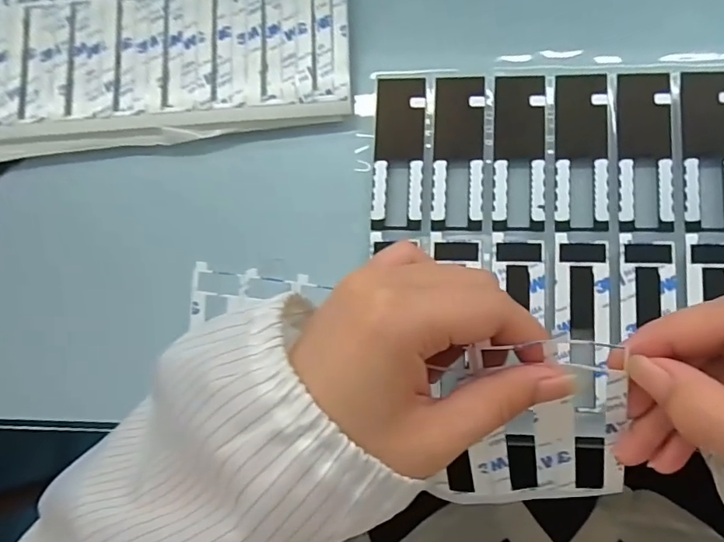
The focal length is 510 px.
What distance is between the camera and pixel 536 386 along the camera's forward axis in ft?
0.597

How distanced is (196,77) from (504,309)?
23.1 centimetres

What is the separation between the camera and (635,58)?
1.175 ft

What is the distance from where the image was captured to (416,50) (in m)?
0.377

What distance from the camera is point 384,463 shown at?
0.541 ft

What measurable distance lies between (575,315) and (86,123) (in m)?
0.292

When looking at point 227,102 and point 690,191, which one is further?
point 227,102

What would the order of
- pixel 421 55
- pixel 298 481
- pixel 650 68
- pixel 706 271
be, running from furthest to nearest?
pixel 421 55 → pixel 650 68 → pixel 706 271 → pixel 298 481

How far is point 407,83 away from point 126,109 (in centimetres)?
16.0

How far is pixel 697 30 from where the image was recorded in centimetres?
33.0

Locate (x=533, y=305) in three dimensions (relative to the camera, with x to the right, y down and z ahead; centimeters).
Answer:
(8.9, 1.8, 25.2)

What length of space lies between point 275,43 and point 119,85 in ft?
0.307

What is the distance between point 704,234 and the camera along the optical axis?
23.6 centimetres

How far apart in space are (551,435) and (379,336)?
10.0 centimetres

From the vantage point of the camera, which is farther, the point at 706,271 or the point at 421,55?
the point at 421,55

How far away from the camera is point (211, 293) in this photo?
284mm

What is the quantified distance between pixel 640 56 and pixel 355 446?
356 mm

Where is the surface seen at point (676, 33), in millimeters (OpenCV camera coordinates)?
(224, -169, 338)

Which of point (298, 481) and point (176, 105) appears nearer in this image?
point (298, 481)

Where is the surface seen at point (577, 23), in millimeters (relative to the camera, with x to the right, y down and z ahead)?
(161, -183, 364)

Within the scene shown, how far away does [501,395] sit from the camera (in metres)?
0.180

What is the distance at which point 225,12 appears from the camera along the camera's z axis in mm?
314

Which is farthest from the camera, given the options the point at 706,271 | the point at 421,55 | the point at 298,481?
the point at 421,55
